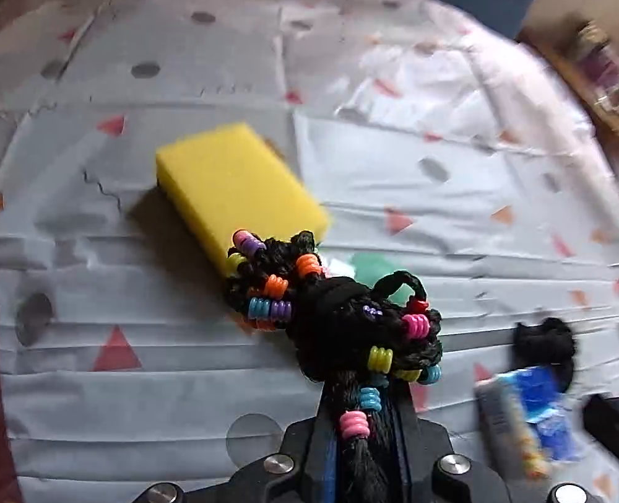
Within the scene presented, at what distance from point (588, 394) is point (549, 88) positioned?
50.7cm

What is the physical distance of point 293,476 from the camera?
0.069 m

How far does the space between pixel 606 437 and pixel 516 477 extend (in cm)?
9.9

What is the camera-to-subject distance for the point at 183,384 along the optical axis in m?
0.176

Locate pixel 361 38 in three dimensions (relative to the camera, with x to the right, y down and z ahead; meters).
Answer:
(0.060, -0.291, 0.456)

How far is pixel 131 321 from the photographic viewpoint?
18.6 cm

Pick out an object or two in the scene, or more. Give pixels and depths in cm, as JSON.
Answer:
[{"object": "glossy patterned sheet", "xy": [436, 117], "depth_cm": 38.6}, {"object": "yellow sponge block", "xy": [238, 194], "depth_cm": 21.5}, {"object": "black beaded hairpiece", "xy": [350, 334], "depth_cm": 10.7}]

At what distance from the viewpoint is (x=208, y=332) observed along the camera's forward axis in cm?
19.5

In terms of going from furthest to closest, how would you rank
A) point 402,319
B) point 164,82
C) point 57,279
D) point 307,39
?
point 307,39
point 164,82
point 57,279
point 402,319

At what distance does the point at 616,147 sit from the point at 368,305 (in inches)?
37.30

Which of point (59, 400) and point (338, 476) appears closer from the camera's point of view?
point (338, 476)

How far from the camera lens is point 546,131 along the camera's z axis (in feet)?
1.339

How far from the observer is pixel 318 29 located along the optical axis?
457mm

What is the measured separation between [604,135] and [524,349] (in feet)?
2.546

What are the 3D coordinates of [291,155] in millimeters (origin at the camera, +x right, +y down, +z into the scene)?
(-15, -75, 292)

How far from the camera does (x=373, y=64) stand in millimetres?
420

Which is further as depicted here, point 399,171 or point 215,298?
point 399,171

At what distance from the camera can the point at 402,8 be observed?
53.5cm
